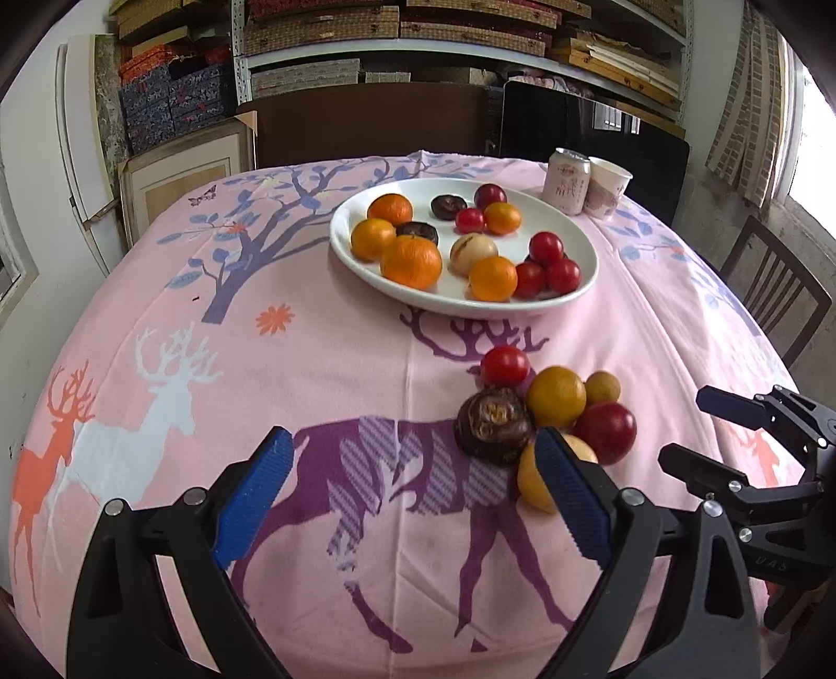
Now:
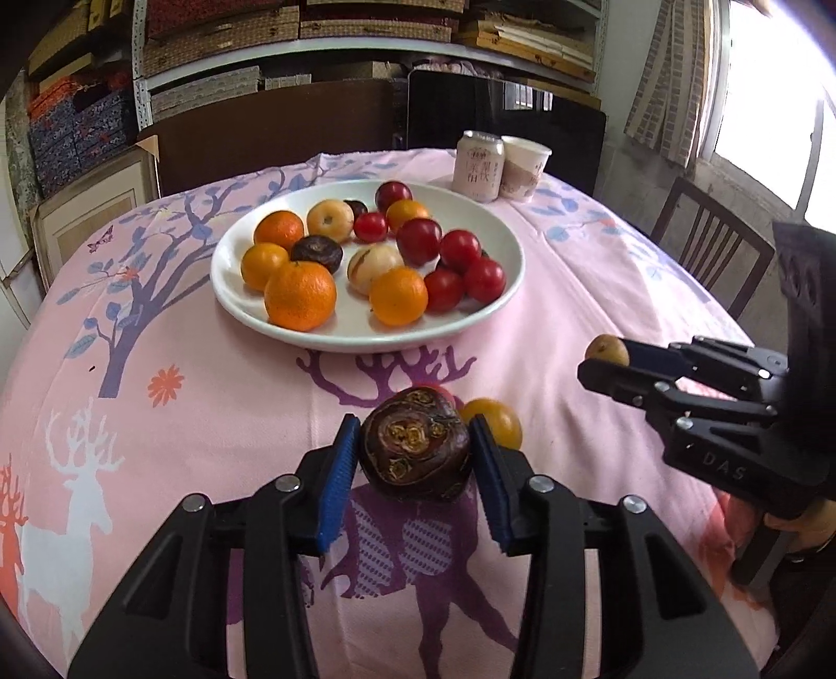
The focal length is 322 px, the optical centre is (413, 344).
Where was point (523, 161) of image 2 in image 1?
[606, 182]
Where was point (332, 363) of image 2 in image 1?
[430, 322]
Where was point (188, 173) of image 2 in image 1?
[285, 151]
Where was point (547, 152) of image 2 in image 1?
[629, 176]
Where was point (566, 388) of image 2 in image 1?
[620, 379]
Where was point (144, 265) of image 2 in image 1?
[253, 223]
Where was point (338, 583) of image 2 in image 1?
[406, 498]
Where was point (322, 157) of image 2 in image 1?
[423, 154]
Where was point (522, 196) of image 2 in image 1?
[602, 214]
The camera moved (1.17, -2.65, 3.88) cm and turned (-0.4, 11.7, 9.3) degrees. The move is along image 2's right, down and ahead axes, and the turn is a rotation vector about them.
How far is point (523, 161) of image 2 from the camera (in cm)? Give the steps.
Same point in image 1: (606, 182)
Lens distortion: too large to triangulate
Depth ≈ 35.7 cm
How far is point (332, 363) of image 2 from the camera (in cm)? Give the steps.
Same point in image 1: (430, 322)
Lens distortion: small
Without the rotation = (430, 322) rotated by (0.4, -11.7, -9.3) degrees = (360, 322)
Disparity in y = 322 − 363 = -41 px
Pixels from centre = 322 − 344 = -22 px
Depth = (focal length × move down − pixels from centre × move ahead) ÷ disparity = (322 × (-2.65) − (-22) × 3.88) ÷ (-41) = (-853.3 − (-85.36)) ÷ (-41) = -767.94 ÷ (-41) = 18.7 cm
